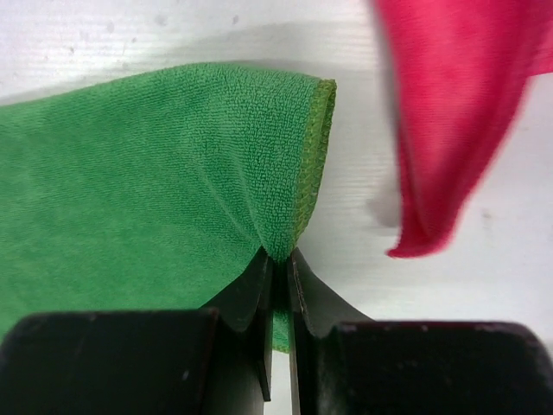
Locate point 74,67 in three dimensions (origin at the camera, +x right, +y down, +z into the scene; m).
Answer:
(-0.099, -0.069, 0.160)

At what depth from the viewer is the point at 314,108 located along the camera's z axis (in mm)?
124

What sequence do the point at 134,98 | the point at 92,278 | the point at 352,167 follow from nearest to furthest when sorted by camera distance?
the point at 134,98
the point at 352,167
the point at 92,278

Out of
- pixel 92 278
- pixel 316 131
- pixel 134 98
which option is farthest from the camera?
pixel 92 278

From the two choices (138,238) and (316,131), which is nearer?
(316,131)

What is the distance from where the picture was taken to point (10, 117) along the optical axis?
6.47 inches

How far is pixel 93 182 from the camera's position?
178 mm

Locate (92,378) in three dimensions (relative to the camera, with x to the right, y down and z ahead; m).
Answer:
(-0.017, 0.015, 0.030)

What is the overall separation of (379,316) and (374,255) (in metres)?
0.048

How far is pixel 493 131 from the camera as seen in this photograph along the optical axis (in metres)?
0.140

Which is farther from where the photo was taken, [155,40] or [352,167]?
[352,167]

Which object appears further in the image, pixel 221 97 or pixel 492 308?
pixel 492 308

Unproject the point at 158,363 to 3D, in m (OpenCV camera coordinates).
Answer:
(-0.011, 0.014, 0.031)

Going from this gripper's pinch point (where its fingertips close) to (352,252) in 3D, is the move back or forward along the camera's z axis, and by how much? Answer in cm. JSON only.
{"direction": "forward", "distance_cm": 5.2}

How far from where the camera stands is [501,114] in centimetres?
13.7

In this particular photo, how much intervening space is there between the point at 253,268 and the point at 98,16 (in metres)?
0.134

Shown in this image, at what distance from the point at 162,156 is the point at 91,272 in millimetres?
95

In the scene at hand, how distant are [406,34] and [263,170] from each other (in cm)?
8.2

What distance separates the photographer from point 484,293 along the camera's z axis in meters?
0.212

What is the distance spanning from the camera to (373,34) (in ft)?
0.496

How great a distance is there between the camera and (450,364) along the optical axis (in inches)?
1.22

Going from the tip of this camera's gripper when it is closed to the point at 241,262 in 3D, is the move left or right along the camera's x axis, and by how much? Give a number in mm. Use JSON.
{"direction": "left", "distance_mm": 22}

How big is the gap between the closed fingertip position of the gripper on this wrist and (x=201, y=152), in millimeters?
57

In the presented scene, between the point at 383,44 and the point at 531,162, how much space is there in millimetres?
100

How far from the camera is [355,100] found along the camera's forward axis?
16.4cm

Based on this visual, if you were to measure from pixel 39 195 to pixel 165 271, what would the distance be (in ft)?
0.261

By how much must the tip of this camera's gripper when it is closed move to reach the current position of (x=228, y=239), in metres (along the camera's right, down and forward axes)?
(-0.028, -0.004, 0.033)
